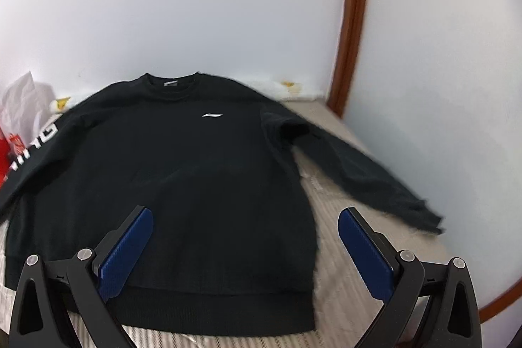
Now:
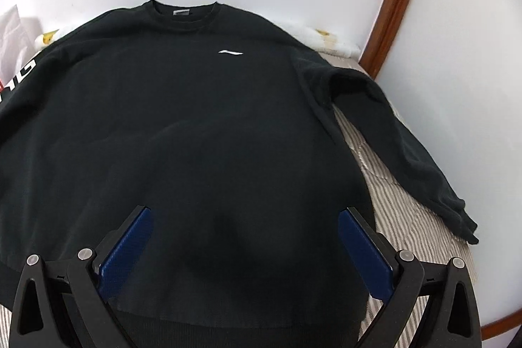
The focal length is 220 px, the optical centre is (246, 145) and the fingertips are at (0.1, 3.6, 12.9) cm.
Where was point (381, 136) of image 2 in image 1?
[328, 163]
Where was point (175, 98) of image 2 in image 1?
[172, 154]
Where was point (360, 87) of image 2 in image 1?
[306, 130]
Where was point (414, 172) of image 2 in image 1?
[360, 185]
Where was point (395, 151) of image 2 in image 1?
[339, 173]
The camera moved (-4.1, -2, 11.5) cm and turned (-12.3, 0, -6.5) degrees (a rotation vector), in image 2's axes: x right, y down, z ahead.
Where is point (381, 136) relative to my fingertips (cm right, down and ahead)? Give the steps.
In image 1: (328, 163)
Lens distortion: too large to triangulate
Estimated depth ~ 27.1 cm
Right of the camera ~ 19.2 cm
Down from the camera ~ -1.4 cm
From the fingertips = (right, down, depth) - fingertips = (19.2, -1.4, 27.1) - (0.1, 3.6, 12.9) = (19.1, -5.0, 14.2) cm
Is that point where the fingertips would close? no
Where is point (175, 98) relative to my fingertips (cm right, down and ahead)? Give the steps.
In image 1: (172, 154)
Lens distortion: small
With the camera's turn undone = (172, 154) rotated by (12.3, 0, 6.5) degrees = (173, 98)
Shift in x = 173 - 175 = -2 px, too small to triangulate
Estimated depth ~ 28.1 cm
Right of the camera ~ -9.6 cm
Down from the camera ~ -6.4 cm
From the fingertips = (right, down, depth) - fingertips = (-9.6, -6.4, 28.1) - (0.1, 3.6, 12.9) = (-9.7, -10.0, 15.2) cm
Is that point where the fingertips would close? no
